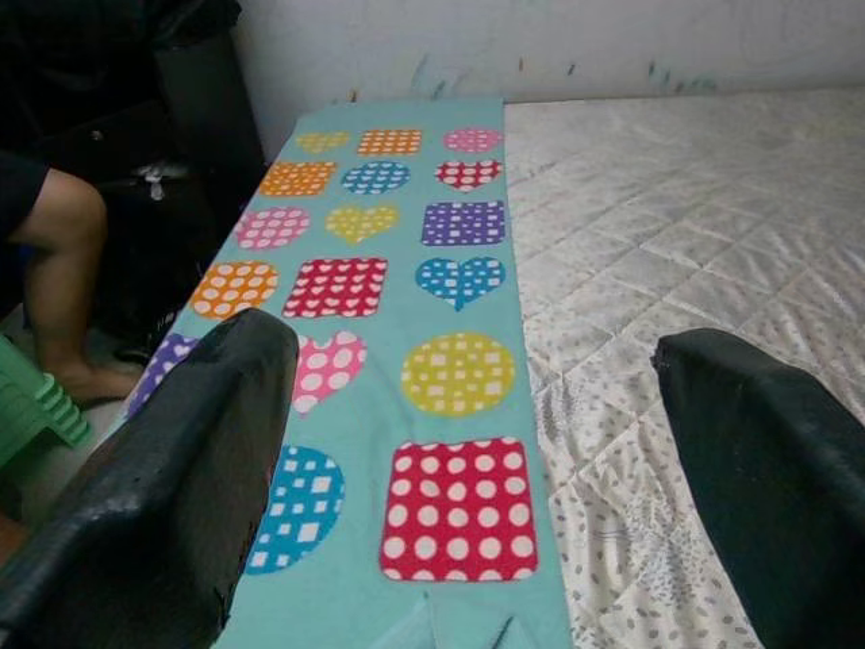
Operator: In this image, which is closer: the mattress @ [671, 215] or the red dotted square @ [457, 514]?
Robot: the red dotted square
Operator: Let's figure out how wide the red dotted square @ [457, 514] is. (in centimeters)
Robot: about 13.5 cm
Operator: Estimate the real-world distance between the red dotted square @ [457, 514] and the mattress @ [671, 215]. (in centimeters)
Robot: about 61.9 cm
